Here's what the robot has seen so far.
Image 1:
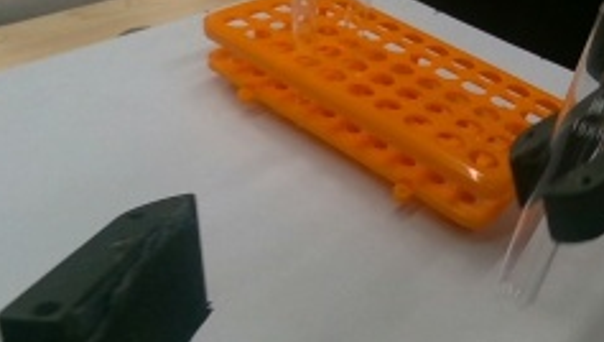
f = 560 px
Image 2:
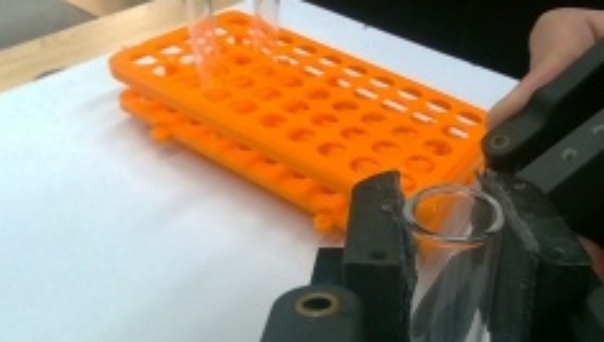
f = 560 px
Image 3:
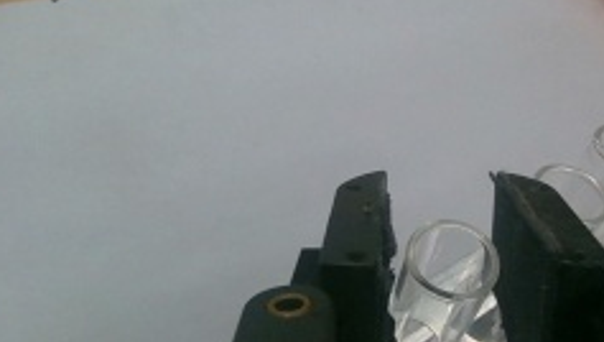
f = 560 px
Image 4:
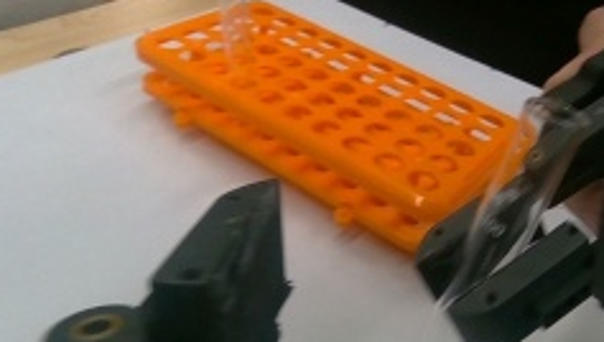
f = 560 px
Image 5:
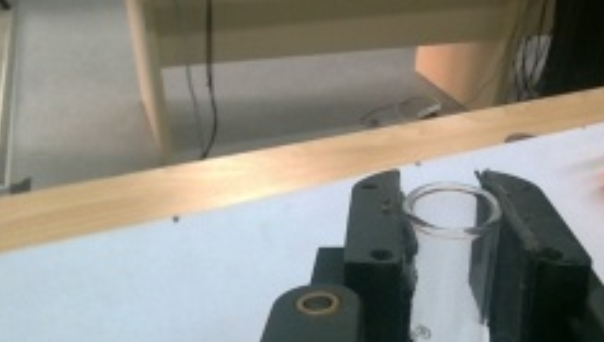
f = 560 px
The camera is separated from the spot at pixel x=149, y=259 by 36cm.
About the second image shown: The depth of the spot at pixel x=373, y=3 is 127cm.
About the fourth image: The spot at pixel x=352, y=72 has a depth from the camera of 38cm.
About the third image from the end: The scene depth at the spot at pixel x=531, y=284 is 8cm.
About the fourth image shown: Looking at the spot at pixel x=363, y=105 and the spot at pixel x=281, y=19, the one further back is the spot at pixel x=281, y=19.
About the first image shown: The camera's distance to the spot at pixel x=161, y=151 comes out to 36cm.
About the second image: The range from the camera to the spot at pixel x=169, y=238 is 33cm.
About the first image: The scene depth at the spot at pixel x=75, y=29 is 52cm.
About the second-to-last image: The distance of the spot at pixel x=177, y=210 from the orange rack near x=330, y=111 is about 11cm.
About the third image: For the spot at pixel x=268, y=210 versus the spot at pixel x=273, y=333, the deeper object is the spot at pixel x=268, y=210.
